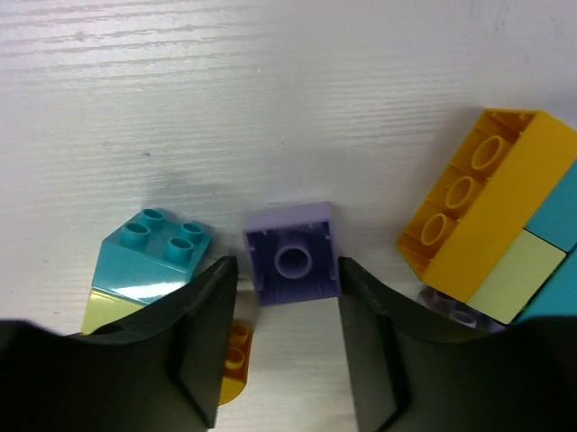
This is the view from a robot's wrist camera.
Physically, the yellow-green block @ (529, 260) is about 3.1 cm in length.
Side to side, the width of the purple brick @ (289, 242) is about 3.1 cm.
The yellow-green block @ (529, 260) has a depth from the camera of 11.7 cm.
